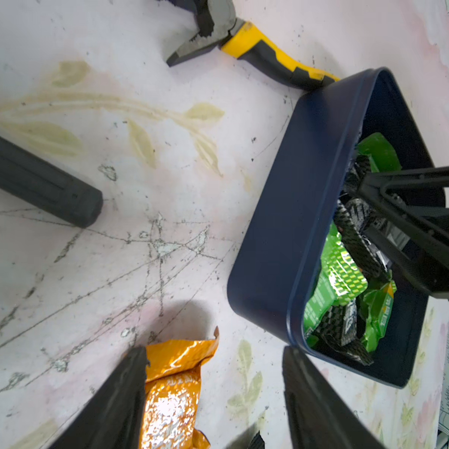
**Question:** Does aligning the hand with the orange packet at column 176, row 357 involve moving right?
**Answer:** no

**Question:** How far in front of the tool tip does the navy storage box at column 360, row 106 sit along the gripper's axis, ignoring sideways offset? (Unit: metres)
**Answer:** 0.11 metres

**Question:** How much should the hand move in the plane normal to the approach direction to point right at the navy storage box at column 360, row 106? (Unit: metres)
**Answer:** 0.09 metres to the right, 0.08 metres up

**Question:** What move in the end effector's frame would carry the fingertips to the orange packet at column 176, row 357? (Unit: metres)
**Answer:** 0.02 metres to the left, 0.03 metres down, 0.03 metres forward

